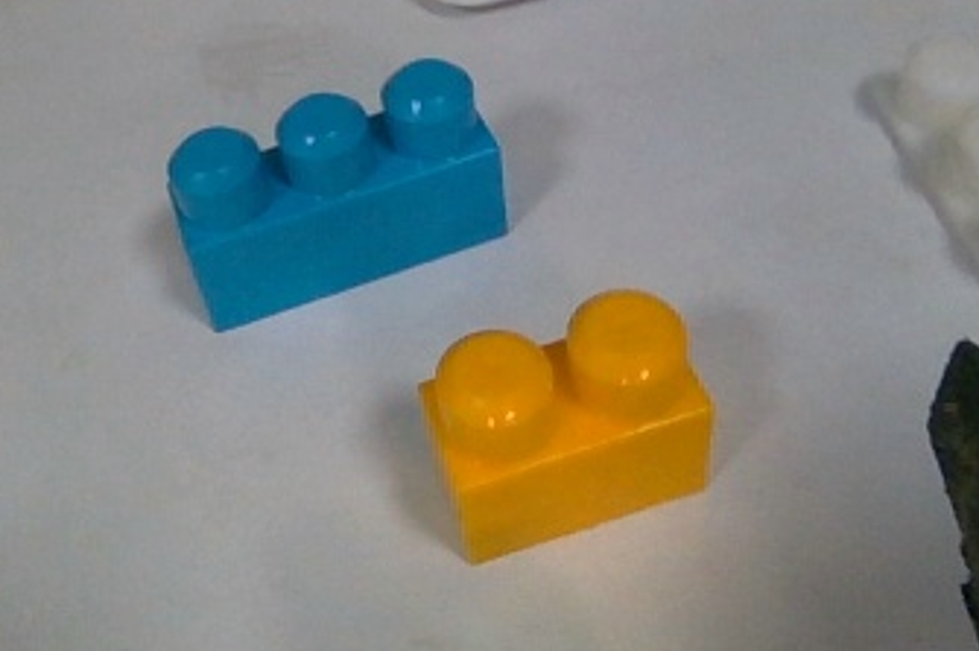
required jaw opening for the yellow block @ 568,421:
6 centimetres
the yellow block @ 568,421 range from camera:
27 centimetres
